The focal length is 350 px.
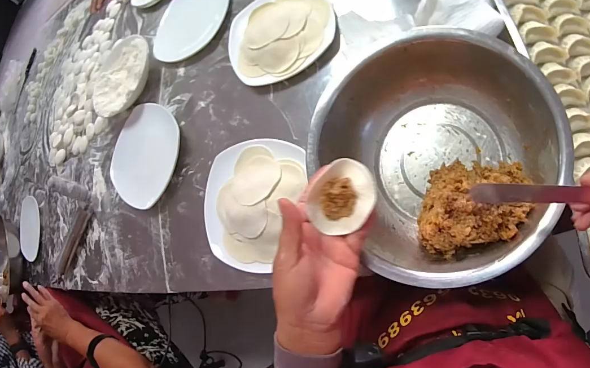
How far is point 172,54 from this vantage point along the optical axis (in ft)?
1.95

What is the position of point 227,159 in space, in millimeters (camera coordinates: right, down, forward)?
(-100, -34, 504)

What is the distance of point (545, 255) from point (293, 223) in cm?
41.1

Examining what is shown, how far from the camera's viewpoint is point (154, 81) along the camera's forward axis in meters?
0.61

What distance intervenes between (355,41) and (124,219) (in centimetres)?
50.8

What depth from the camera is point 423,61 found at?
0.38 m

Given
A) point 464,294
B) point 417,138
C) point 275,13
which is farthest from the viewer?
point 275,13

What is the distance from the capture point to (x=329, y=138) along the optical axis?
38.9 cm

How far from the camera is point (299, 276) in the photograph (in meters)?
0.28

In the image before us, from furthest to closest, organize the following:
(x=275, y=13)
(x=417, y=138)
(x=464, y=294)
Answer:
(x=275, y=13)
(x=417, y=138)
(x=464, y=294)

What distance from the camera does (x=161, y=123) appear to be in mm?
558

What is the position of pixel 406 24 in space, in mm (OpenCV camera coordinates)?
(148, -225, 429)

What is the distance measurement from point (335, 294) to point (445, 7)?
1.241 ft

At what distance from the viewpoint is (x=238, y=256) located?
467 mm

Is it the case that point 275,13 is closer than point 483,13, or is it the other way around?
point 483,13

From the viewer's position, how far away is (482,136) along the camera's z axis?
38.0 centimetres

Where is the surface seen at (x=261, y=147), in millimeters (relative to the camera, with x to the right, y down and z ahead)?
(-48, -50, 489)

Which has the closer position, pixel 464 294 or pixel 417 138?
pixel 464 294

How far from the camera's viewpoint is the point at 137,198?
56.9 centimetres

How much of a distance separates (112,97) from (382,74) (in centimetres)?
53.1

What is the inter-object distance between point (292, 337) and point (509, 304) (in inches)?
10.05

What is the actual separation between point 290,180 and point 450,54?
25.6 centimetres
